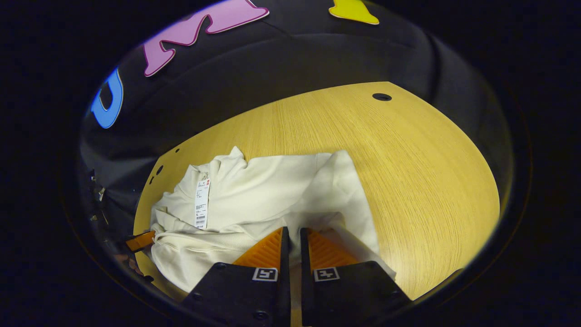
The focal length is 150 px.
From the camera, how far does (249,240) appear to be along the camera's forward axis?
0.512 feet

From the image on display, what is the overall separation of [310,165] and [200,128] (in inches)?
18.61

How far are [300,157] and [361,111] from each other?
20.3cm

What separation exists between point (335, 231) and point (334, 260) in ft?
0.19

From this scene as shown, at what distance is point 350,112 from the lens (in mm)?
294

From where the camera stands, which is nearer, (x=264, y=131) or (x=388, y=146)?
(x=388, y=146)

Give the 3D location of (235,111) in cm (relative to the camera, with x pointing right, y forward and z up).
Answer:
(-18.9, 43.2, 21.7)

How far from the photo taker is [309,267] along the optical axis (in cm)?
7.2

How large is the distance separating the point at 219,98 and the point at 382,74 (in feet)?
1.89

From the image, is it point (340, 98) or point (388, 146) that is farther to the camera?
point (340, 98)

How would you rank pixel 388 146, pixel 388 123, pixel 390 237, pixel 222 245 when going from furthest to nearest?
1. pixel 388 123
2. pixel 388 146
3. pixel 222 245
4. pixel 390 237

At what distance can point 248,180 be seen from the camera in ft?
0.77

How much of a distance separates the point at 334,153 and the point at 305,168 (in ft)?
0.16

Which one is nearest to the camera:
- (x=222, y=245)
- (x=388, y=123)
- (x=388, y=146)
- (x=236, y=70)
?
(x=222, y=245)

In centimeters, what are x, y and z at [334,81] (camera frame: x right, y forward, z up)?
(14.0, 38.4, 31.8)

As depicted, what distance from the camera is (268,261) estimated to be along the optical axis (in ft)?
0.26

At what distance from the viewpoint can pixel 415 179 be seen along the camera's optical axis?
15.4 cm

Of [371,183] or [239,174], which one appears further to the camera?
[239,174]

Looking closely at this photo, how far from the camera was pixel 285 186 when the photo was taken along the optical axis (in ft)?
0.68

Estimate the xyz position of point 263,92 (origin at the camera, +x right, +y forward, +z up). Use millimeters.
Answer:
(-88, 385, 262)

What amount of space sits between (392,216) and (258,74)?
45.9 cm

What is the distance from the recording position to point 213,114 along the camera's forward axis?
0.41 m

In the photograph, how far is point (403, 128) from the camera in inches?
8.63
